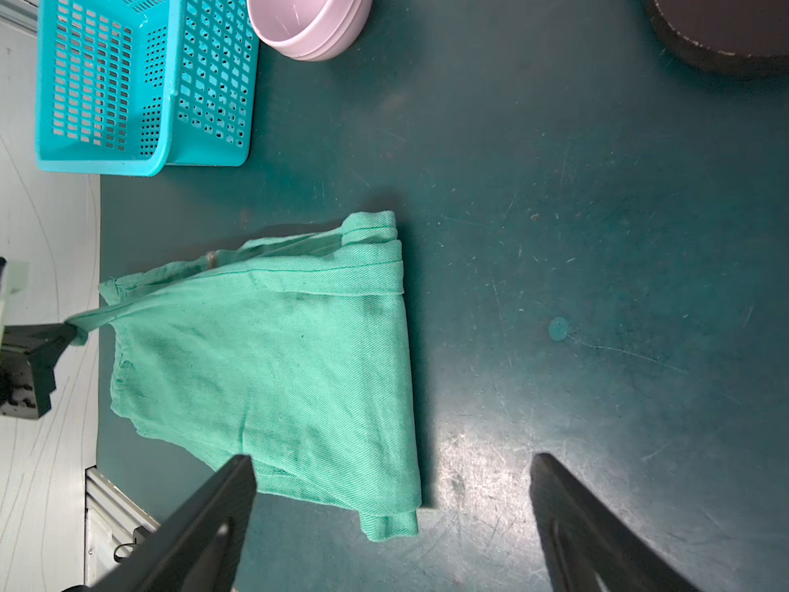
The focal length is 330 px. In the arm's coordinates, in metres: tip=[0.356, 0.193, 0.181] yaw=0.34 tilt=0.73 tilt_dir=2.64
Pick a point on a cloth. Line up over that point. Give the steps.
Cloth: pixel (263, 360)
Spot straight below the gripper: (500, 379)
Gap right in the image ≈ -0.234 m
Gap up in the image ≈ -0.003 m
Image right, in the arm's axes = (cos(yaw), sin(yaw)) = (cos(0.34), sin(0.34)) = (0.943, 0.333)
Image up, in the arm's axes = (-sin(yaw), cos(yaw)) = (-0.333, 0.943)
Move = gap right * image right + gap up * image up = -0.234 * (0.943, 0.333) + (-0.003) * (-0.333, 0.943) = (-0.220, -0.081) m
Goal = tip + move = (0.356, 0.193) + (-0.220, -0.081) = (0.136, 0.112) m
Length of the move = sqrt((-0.220)^2 + (-0.081)^2) = 0.234 m
Already lined up (within 0.02 m)? 0.234 >= 0.02, so no
